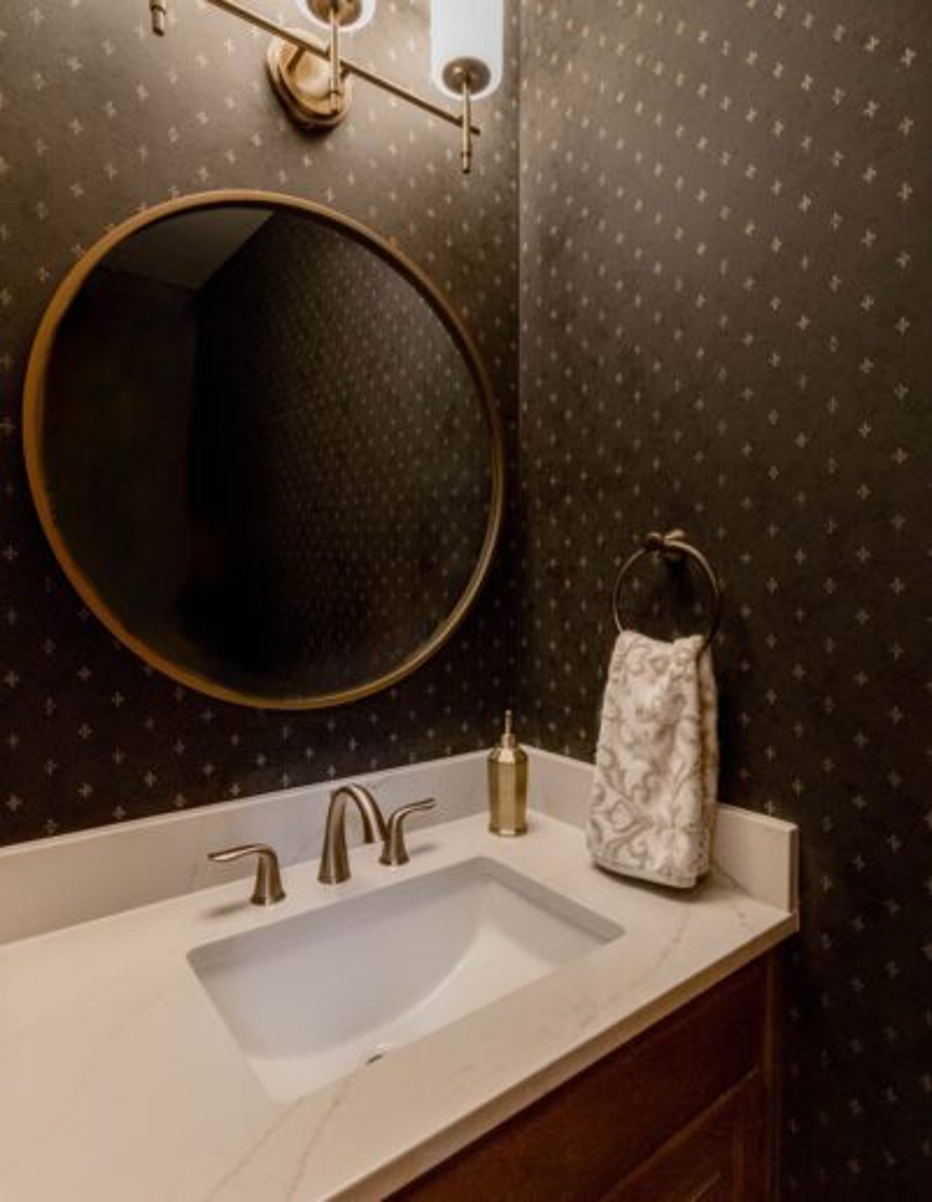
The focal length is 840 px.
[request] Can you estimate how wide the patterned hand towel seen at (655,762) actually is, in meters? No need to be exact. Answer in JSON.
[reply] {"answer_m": 0.15}
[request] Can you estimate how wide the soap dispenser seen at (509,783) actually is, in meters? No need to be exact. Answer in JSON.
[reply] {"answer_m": 0.05}
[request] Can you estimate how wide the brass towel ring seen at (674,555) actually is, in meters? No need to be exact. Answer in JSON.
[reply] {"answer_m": 0.15}
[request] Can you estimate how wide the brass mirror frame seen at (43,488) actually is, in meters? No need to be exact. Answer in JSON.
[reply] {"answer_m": 0.62}
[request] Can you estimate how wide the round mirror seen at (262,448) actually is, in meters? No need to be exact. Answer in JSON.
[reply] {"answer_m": 0.71}
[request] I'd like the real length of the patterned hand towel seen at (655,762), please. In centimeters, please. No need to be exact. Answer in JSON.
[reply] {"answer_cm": 31}
